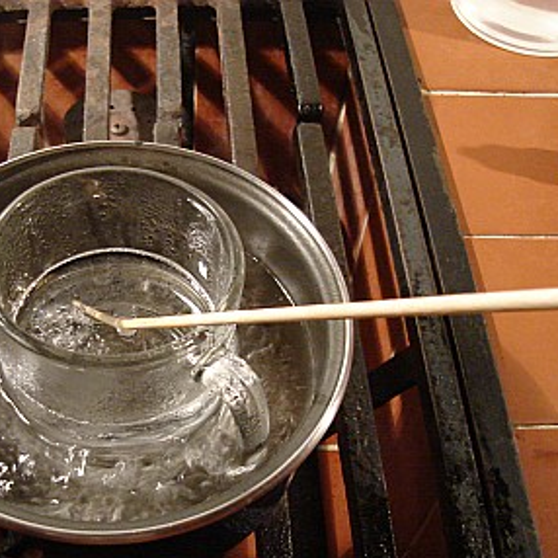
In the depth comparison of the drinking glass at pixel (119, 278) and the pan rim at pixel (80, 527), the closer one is the pan rim.
